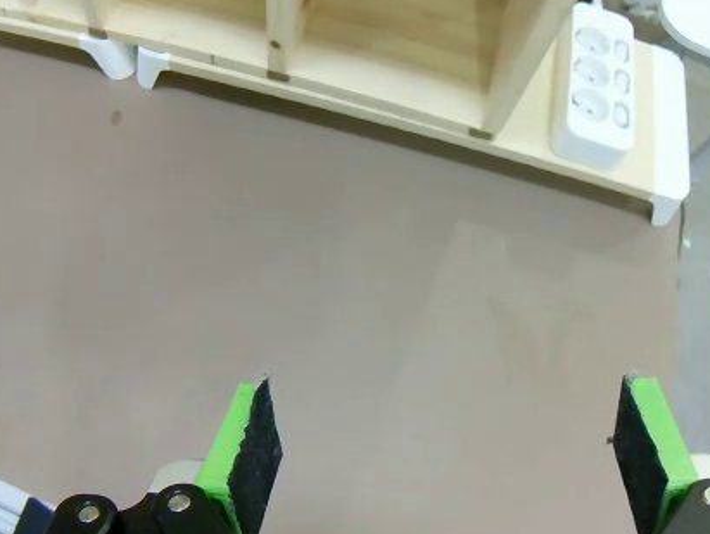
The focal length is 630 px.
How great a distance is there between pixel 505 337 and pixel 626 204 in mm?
202

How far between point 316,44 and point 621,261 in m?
0.362

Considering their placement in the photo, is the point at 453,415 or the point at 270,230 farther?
the point at 270,230

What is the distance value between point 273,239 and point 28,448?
0.944 ft

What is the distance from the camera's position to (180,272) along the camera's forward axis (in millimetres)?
535

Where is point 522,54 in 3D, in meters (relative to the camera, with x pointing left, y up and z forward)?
(-0.124, 0.159, 0.438)

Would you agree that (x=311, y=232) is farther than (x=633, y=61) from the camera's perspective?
No

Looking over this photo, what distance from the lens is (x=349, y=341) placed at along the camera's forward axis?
1.737 feet

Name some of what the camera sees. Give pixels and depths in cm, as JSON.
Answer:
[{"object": "power strip", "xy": [596, 89], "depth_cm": 53.7}]

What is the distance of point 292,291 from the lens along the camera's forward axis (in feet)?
1.769

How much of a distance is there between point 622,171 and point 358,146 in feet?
0.841

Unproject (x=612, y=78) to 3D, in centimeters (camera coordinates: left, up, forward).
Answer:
(-24.4, 18.0, 54.3)

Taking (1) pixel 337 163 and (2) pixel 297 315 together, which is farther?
(1) pixel 337 163

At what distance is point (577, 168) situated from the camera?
1.810 feet

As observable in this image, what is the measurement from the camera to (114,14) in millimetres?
535

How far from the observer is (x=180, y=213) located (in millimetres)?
552

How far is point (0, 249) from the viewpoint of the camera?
522 mm

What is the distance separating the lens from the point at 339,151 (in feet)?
1.925
